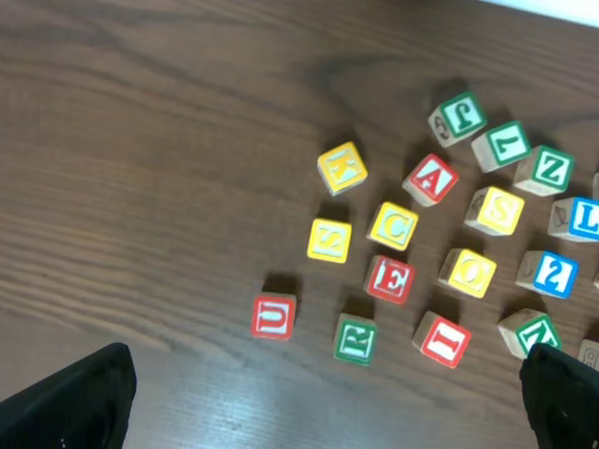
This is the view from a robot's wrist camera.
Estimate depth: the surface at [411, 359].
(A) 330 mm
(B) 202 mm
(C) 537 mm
(A)

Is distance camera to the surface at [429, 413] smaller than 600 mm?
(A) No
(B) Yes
(B)

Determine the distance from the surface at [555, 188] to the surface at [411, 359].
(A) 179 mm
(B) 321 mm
(A)

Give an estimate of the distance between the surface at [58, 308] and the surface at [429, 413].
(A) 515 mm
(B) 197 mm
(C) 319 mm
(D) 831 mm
(C)

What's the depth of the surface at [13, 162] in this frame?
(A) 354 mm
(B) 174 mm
(A)

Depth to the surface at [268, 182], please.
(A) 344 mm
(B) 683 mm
(A)

